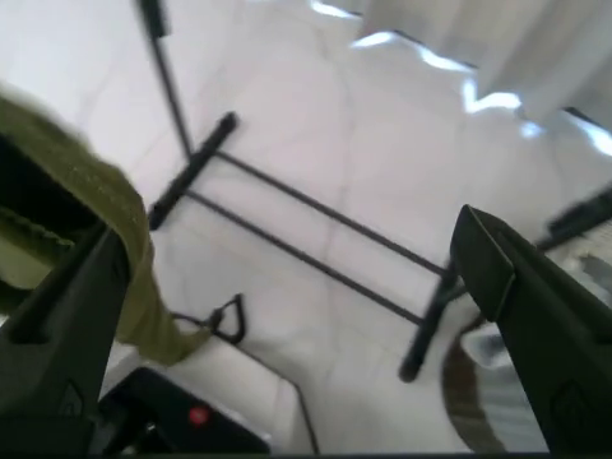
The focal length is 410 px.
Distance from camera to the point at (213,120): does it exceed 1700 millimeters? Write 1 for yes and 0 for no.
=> 0
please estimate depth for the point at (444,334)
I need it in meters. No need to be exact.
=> 1.01 meters
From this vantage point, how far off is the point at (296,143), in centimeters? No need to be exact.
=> 119 centimeters
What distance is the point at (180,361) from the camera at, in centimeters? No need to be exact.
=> 69 centimeters
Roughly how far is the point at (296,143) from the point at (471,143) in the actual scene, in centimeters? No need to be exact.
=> 51 centimeters
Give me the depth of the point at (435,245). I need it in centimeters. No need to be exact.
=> 111 centimeters
